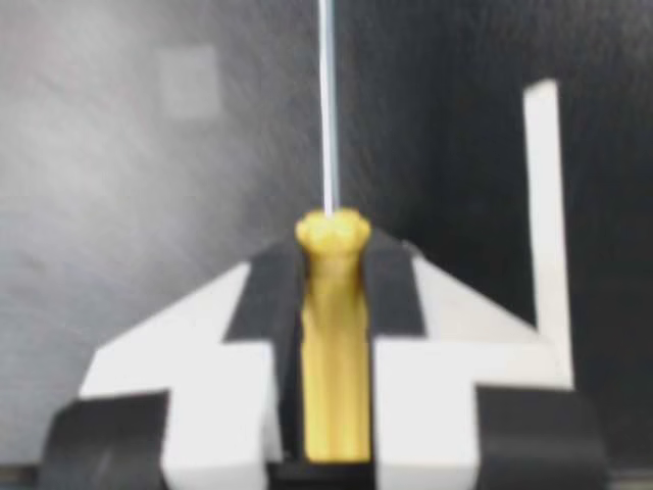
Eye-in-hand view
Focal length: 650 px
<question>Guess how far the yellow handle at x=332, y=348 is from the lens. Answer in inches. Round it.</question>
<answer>5 inches</answer>
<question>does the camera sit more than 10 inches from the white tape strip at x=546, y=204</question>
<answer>no</answer>
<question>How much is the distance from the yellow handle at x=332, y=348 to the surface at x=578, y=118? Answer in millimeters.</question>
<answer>118 millimeters</answer>
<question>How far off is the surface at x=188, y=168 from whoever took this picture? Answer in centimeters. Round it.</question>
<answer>21 centimeters</answer>
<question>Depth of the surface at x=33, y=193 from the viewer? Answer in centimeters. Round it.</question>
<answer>21 centimeters</answer>
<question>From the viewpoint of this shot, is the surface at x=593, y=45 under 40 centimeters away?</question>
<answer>yes</answer>
